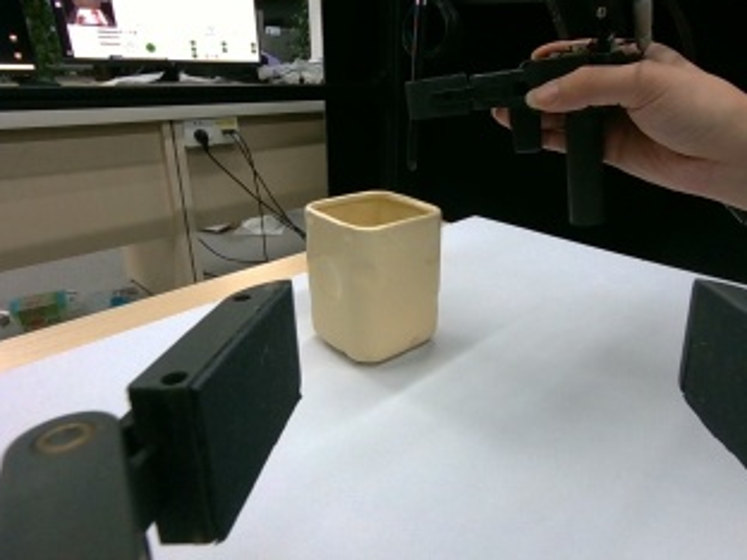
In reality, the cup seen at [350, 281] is 0.095m wide.
